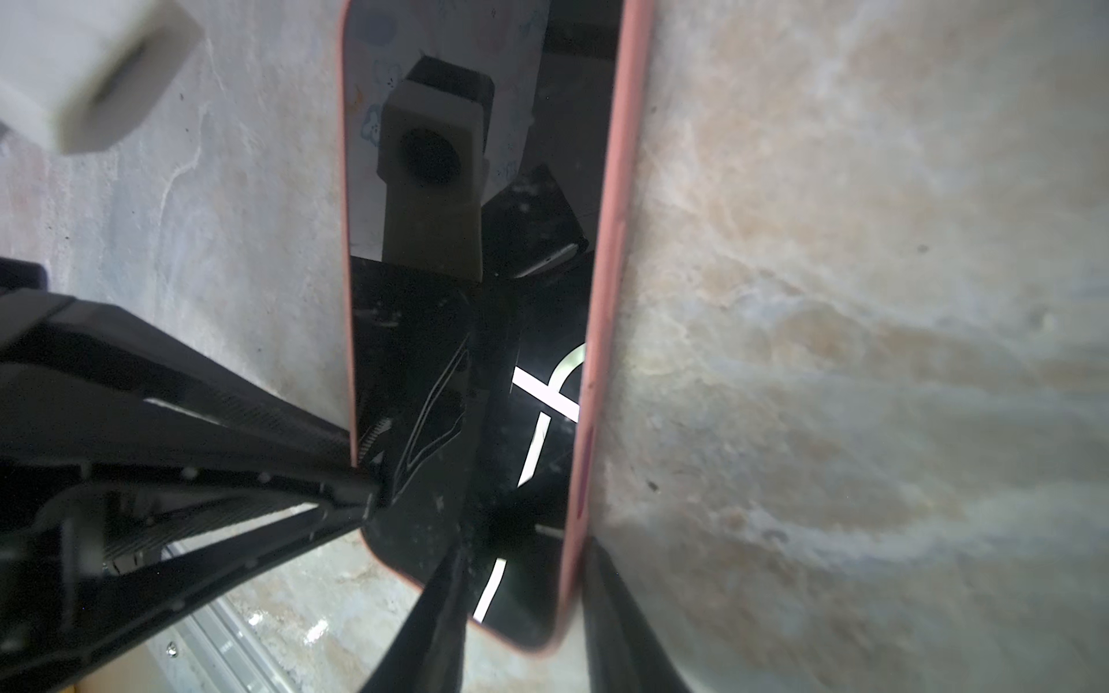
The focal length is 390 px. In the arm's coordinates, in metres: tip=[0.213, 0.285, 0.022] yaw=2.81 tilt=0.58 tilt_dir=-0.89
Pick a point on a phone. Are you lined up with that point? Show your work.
Phone: at (494, 92)
Spot straight below the gripper: (527, 559)
Gap right in the image ≈ -0.006 m
Gap up in the image ≈ 0.101 m
Image right, in the arm's axes = (cos(yaw), sin(yaw)) = (cos(2.81), sin(2.81)) = (-0.946, 0.326)
Image up, in the arm's axes = (-sin(yaw), cos(yaw)) = (-0.326, -0.946)
Move = gap right · image right + gap up · image up = -0.006 · (-0.946, 0.326) + 0.101 · (-0.326, -0.946) = (-0.027, -0.098) m
Target = tip + move = (0.213, 0.285) + (-0.027, -0.098) = (0.186, 0.187) m
Length of the move = √((-0.027)² + (-0.098)²) = 0.102 m
Lined up (within 0.02 m)? 0.102 ≥ 0.02, so no
